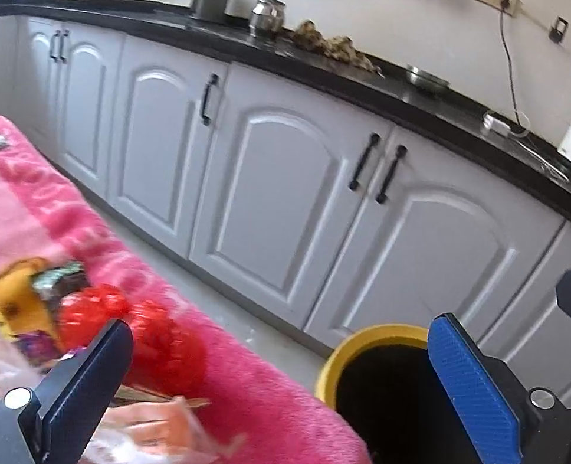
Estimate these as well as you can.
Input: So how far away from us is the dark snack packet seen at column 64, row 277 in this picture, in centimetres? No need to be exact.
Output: It's 27 centimetres away.
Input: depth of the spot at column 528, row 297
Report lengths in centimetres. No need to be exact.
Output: 64 centimetres or so.
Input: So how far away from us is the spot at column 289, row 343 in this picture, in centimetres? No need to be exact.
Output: The spot at column 289, row 343 sits about 104 centimetres away.
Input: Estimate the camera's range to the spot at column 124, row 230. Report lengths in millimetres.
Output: Around 1205 millimetres.
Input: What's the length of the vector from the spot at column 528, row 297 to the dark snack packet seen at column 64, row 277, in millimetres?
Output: Estimated: 805 millimetres.
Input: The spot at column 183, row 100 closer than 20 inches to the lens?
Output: No
